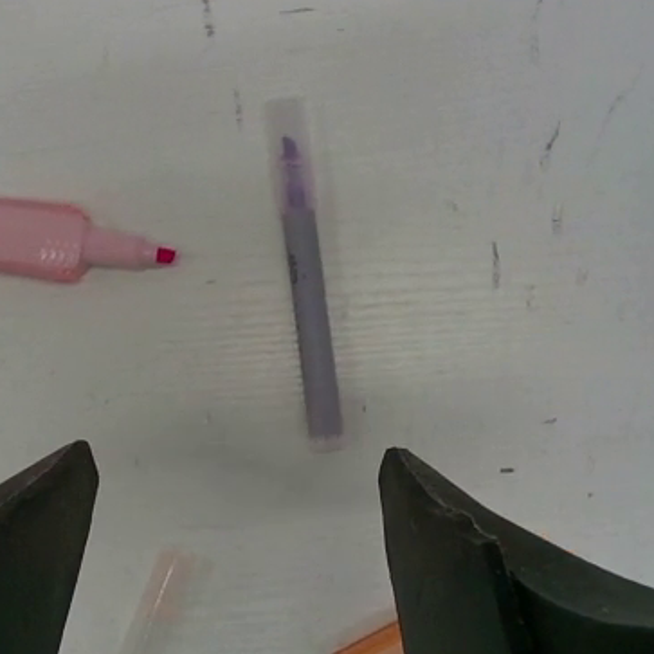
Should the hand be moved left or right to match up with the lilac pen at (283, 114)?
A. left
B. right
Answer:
B
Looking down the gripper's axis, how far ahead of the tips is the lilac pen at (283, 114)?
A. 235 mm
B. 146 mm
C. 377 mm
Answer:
B
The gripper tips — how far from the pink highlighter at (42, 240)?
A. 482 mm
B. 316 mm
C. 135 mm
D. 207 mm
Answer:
C
